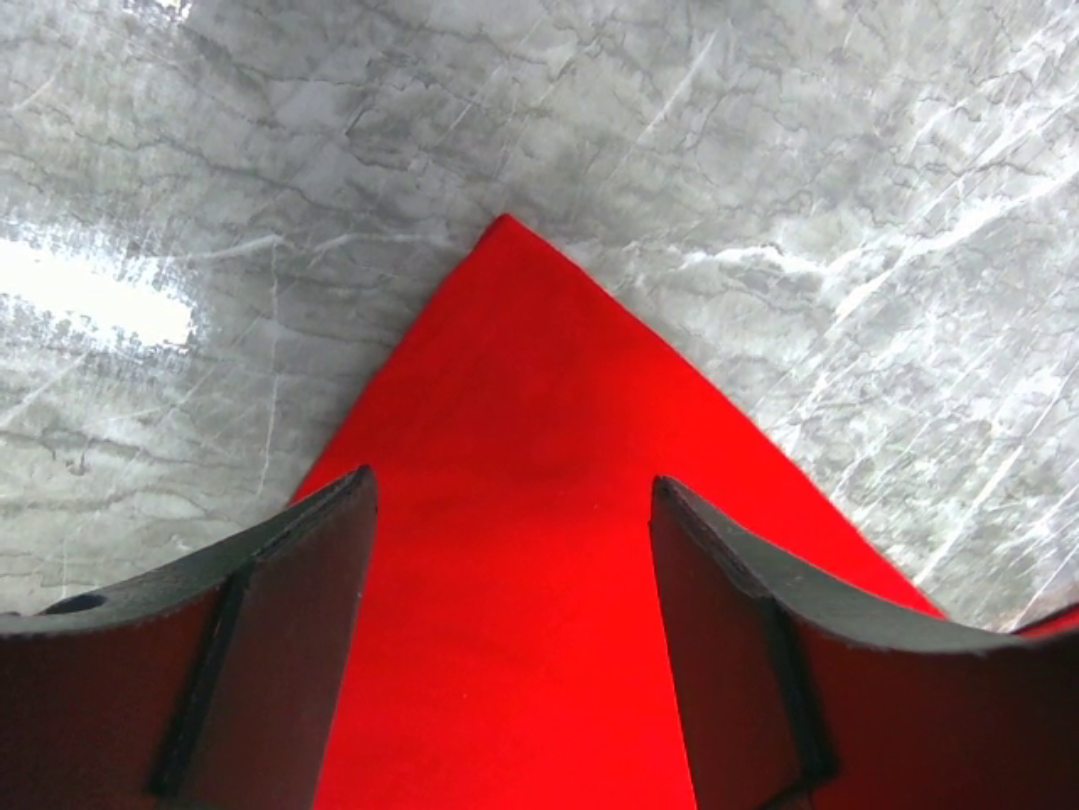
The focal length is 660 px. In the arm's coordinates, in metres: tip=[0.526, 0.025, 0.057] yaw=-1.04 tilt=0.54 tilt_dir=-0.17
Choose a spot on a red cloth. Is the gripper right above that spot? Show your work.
Red cloth: at (508, 679)
Spot straight below the gripper: (465, 411)
Offset right in the image ~ 0.012 m
Offset up in the image ~ -0.115 m
Image right, in the arm's axes = (cos(yaw), sin(yaw)) = (cos(-1.04), sin(-1.04)) = (0.506, -0.862)
Image up, in the arm's axes = (-sin(yaw), cos(yaw)) = (0.862, 0.506)
Move = offset right * image right + offset up * image up = 0.012 * (0.506, -0.862) + (-0.115) * (0.862, 0.506) = (-0.093, -0.069) m
Goal = tip + move = (0.526, 0.025) + (-0.093, -0.069) = (0.433, -0.044) m
Distance to move = sqrt((-0.093)**2 + (-0.069)**2) = 0.116 m
Lined up (within 0.02 m)? 0.116 >= 0.02, so no
